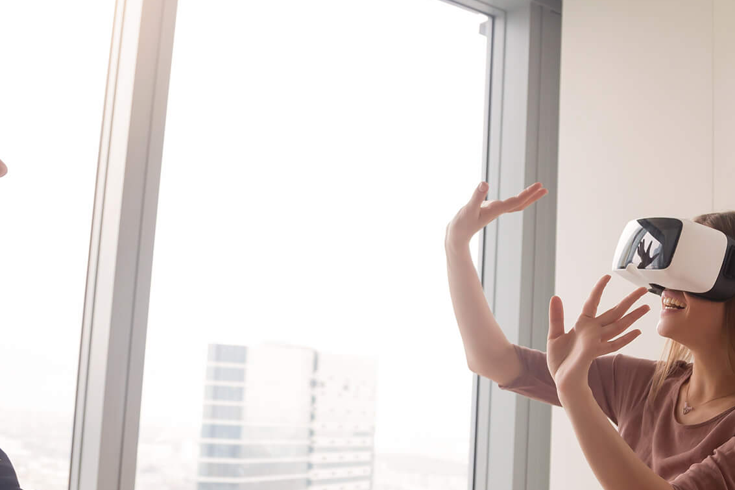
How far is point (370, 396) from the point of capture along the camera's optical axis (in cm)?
294

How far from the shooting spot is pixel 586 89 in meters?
3.08

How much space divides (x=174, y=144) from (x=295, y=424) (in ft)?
2.93

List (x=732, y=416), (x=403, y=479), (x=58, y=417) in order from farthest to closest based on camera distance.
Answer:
1. (x=403, y=479)
2. (x=58, y=417)
3. (x=732, y=416)

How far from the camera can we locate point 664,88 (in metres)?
2.81

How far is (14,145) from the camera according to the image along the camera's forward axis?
2.36 m

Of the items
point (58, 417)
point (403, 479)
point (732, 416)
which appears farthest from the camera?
point (403, 479)

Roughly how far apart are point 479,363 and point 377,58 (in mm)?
1377

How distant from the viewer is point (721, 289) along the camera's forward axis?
5.62 feet

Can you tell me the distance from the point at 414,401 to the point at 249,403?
0.63 metres

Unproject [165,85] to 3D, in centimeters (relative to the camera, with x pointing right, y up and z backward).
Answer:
(-54, 43, -252)

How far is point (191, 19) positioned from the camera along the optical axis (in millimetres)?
2679

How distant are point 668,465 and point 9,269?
1620 millimetres

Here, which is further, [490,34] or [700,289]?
[490,34]

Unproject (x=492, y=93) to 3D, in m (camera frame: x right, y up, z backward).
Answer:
(0.46, 0.56, -3.39)

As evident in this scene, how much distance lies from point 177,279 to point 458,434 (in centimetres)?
118

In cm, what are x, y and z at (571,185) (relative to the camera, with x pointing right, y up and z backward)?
(68, 20, -307)

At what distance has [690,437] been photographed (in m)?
1.72

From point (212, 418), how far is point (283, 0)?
1.30m

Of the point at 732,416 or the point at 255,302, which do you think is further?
the point at 255,302

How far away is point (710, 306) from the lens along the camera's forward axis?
68.8 inches

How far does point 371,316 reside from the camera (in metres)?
2.97

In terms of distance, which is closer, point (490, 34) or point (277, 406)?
point (277, 406)
